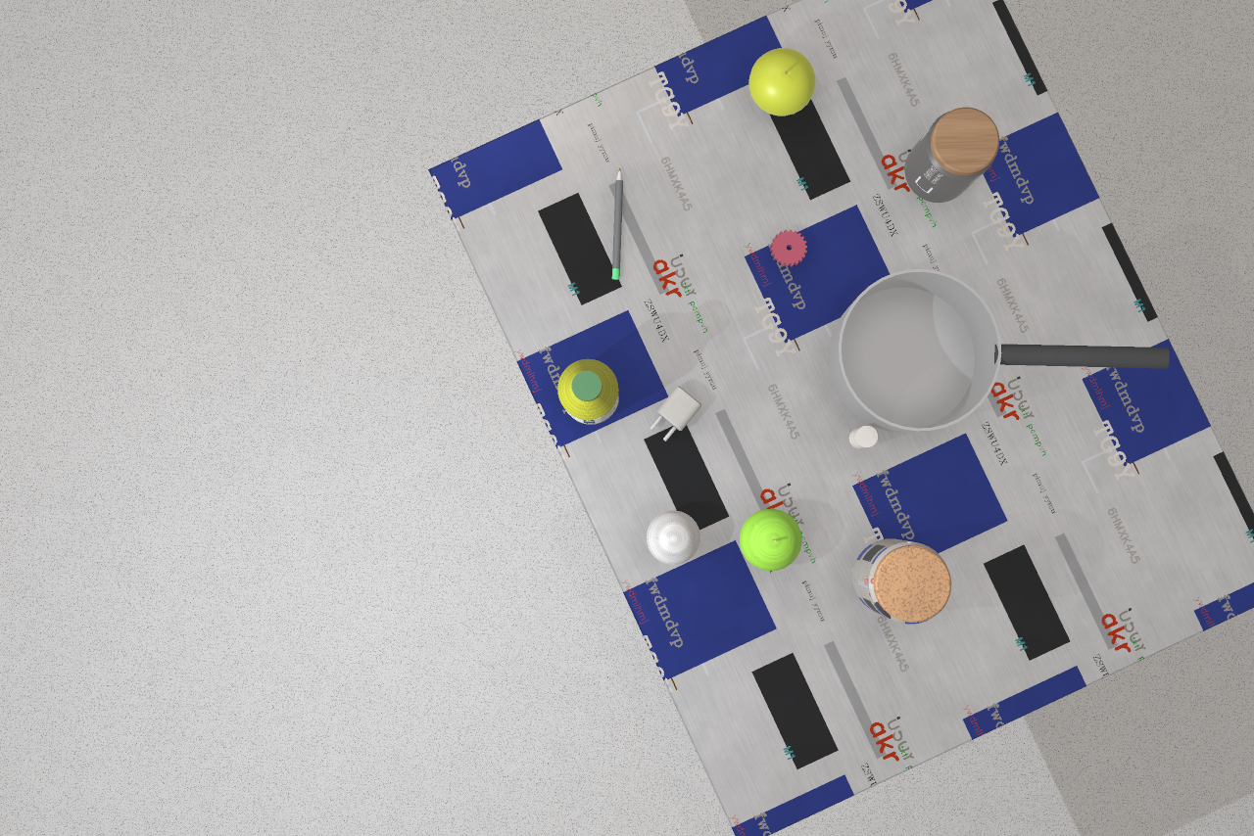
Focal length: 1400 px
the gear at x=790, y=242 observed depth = 155cm
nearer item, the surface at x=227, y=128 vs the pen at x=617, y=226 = The pen at x=617, y=226
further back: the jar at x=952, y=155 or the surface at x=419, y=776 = The surface at x=419, y=776
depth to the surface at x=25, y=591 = 222cm
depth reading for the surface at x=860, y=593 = 150cm
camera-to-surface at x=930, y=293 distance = 156cm
